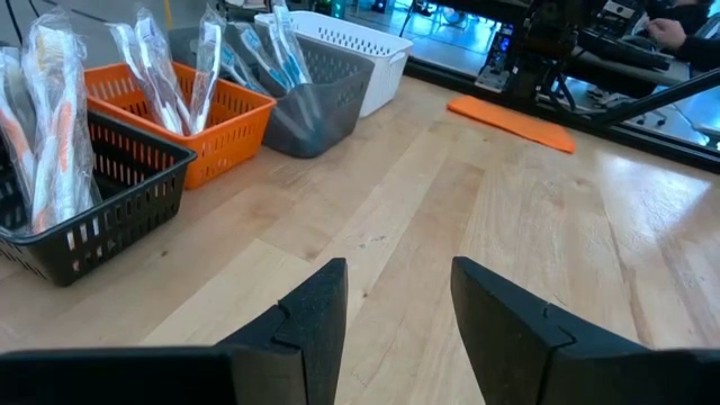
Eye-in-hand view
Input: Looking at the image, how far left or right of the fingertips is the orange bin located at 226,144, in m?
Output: Left 0.127 m
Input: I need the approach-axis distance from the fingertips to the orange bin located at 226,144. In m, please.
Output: 0.211 m
